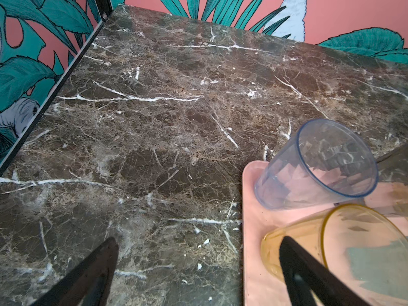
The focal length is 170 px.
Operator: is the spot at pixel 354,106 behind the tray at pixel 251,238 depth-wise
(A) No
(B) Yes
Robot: B
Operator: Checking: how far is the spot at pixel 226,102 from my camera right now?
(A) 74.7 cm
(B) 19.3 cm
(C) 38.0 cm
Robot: C
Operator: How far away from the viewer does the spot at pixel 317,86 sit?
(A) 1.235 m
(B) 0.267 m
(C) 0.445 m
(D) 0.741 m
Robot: C
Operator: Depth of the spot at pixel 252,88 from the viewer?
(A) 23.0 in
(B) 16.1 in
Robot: B
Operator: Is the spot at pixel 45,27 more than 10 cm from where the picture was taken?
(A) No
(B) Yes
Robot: B
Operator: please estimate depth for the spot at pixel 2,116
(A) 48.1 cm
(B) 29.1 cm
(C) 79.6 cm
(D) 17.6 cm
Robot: B
